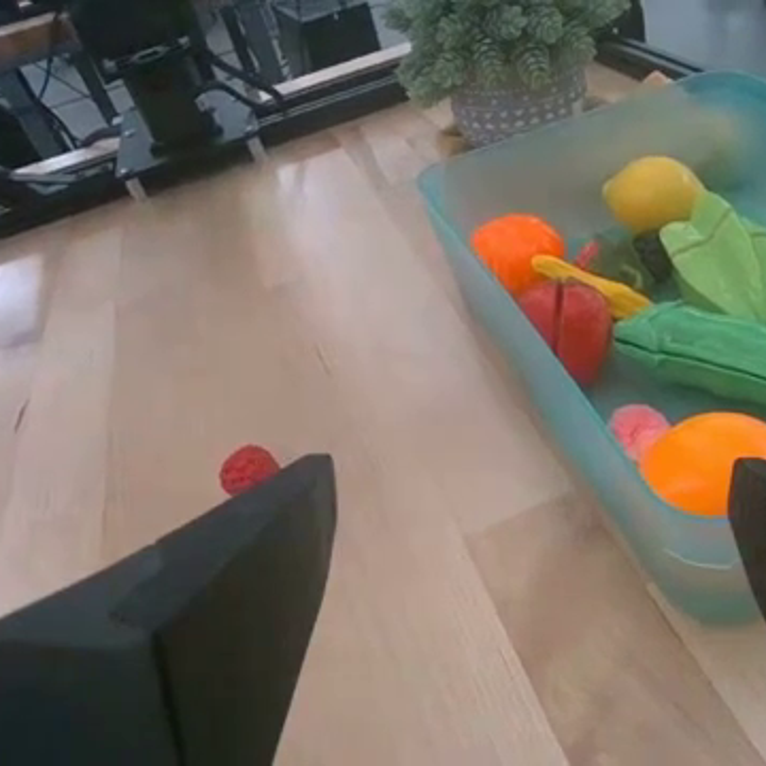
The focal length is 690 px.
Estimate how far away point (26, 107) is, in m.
1.78
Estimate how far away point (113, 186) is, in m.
0.60
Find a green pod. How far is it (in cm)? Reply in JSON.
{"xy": [756, 362], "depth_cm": 26.4}
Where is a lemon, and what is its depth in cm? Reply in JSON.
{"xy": [652, 192], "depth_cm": 35.7}
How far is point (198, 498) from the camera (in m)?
0.31
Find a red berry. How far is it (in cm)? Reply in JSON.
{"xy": [239, 467], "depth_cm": 28.6}
